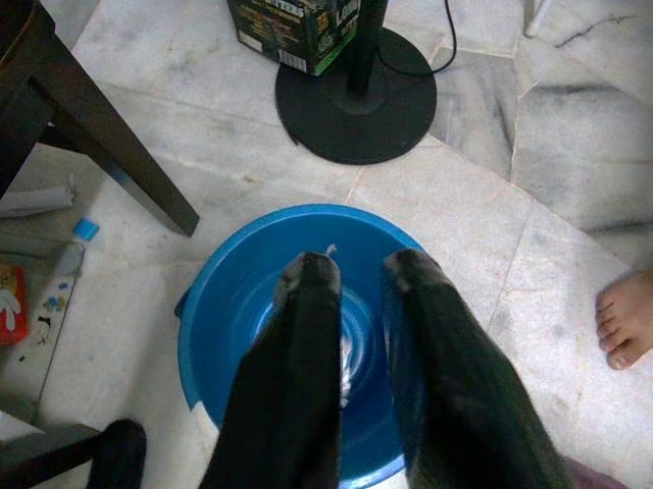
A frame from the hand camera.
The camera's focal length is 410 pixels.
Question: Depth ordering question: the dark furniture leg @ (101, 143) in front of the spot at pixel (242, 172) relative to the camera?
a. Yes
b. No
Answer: a

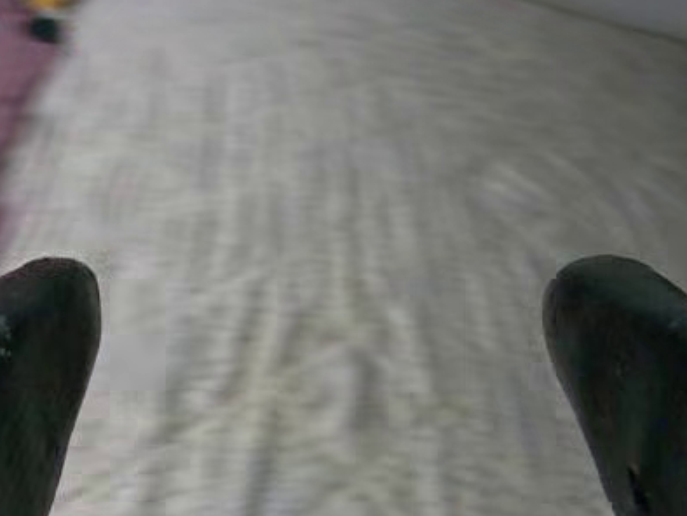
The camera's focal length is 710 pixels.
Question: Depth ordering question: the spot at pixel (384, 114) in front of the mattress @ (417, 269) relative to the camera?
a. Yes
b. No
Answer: b

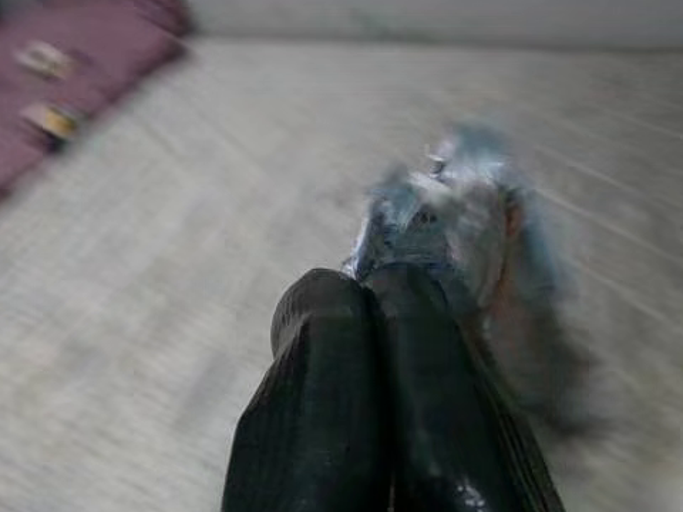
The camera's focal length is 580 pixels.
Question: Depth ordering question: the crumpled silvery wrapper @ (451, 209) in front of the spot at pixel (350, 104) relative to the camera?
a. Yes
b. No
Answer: a

